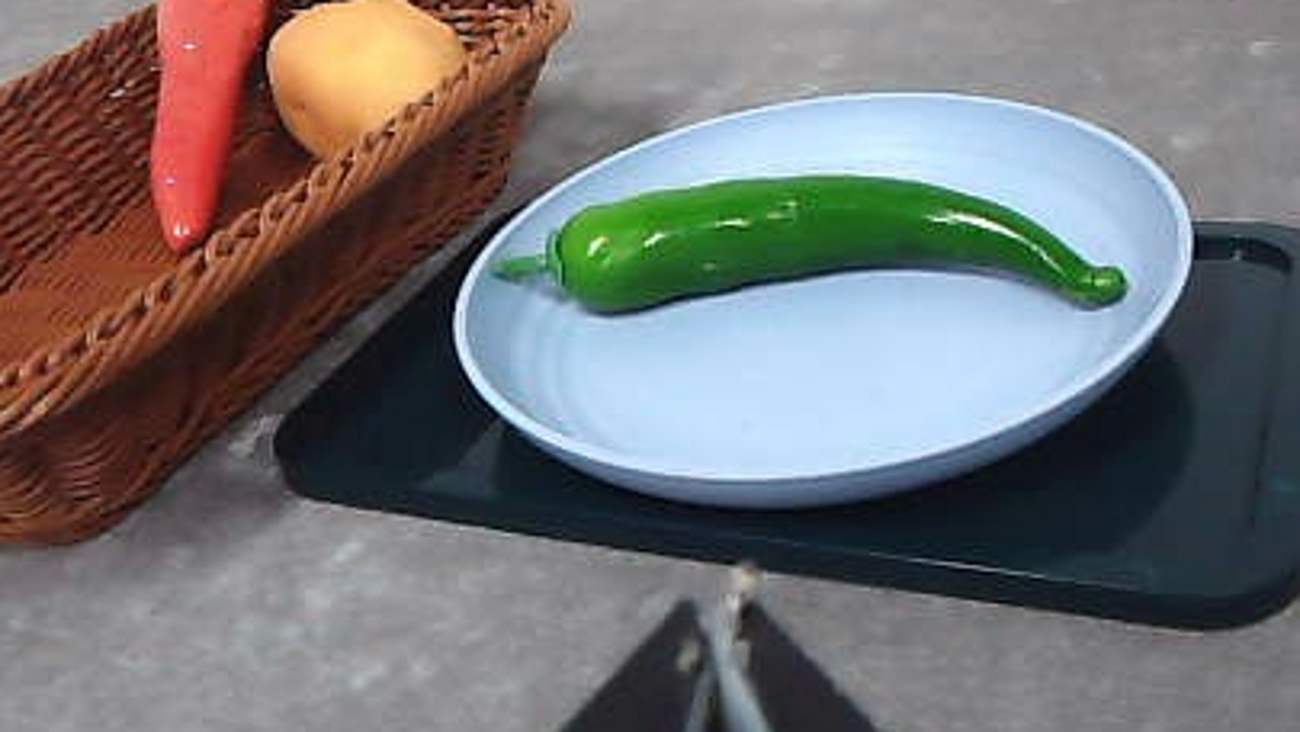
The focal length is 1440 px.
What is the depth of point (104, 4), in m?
0.844
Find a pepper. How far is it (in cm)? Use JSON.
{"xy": [637, 252], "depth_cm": 41.4}
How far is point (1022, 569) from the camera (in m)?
0.308
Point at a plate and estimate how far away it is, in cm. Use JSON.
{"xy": [842, 386], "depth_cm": 38.2}
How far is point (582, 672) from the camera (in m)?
0.312
